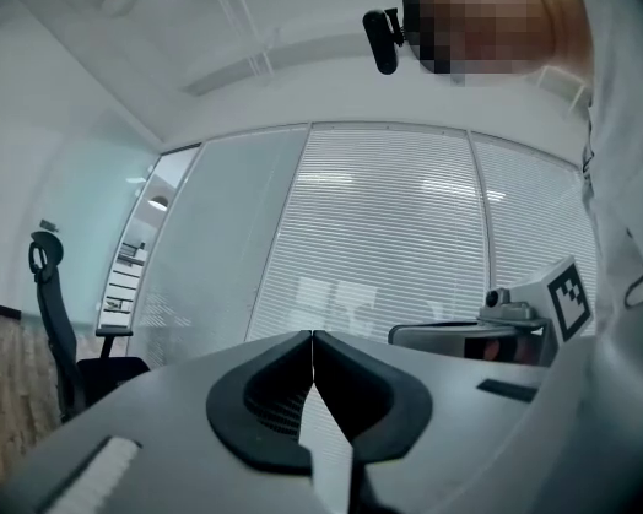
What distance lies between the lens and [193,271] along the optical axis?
3.462 ft

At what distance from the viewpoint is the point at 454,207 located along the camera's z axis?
0.837m

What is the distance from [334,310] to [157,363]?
131.0 centimetres

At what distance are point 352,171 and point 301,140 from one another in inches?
19.29

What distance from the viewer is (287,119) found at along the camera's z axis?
1.224m

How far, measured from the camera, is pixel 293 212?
3.327 ft

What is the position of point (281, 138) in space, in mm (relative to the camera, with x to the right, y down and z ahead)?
(-293, -903, 1215)

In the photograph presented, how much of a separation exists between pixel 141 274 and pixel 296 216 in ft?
4.737

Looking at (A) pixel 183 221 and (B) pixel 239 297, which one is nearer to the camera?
(B) pixel 239 297

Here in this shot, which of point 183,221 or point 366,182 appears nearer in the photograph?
point 366,182

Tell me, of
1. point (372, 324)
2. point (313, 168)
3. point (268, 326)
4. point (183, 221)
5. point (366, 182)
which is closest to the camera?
point (372, 324)

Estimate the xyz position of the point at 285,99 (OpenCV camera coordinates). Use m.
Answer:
(-0.310, -1.432, 1.328)

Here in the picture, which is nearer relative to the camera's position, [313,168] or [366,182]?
[366,182]

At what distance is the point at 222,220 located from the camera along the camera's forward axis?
111.2 centimetres

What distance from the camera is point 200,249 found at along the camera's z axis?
1.089 meters

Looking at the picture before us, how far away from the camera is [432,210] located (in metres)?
0.859

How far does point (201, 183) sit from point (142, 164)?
1372 mm

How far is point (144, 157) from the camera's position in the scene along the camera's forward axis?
1.531m

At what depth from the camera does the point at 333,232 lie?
93.6 centimetres

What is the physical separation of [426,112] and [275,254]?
1415mm

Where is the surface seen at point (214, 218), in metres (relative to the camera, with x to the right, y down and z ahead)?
(-0.738, -0.256, 1.133)

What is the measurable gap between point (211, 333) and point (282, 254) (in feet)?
2.022

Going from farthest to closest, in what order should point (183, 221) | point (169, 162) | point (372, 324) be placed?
point (169, 162), point (183, 221), point (372, 324)
